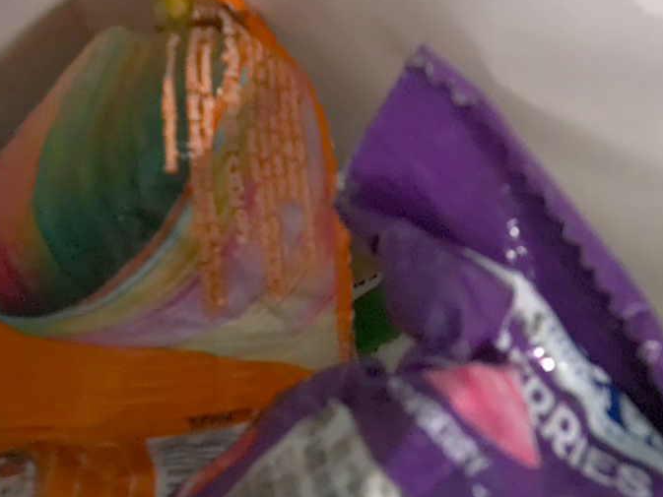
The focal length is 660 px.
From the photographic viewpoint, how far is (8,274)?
0.106 meters

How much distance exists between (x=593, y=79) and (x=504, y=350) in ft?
0.115

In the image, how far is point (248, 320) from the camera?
0.331 ft

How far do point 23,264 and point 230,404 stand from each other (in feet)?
0.122

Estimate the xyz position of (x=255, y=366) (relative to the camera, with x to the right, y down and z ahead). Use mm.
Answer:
(-11, 18, 102)

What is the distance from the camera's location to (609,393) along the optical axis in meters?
0.058

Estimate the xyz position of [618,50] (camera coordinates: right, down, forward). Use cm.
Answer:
(3.1, -1.9, 7.3)

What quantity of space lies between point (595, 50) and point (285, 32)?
5.2cm

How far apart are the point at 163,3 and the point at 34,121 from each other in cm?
2.7

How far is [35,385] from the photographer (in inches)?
4.03

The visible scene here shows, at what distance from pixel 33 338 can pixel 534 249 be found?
0.256 ft

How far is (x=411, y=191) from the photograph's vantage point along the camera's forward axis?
7.0 centimetres

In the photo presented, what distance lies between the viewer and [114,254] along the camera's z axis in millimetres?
100

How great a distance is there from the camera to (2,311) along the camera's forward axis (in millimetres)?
106

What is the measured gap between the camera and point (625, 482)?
0.174 feet

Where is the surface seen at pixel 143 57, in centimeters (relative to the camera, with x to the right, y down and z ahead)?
(-2.7, -2.5, 10.4)

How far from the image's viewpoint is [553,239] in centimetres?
6.2
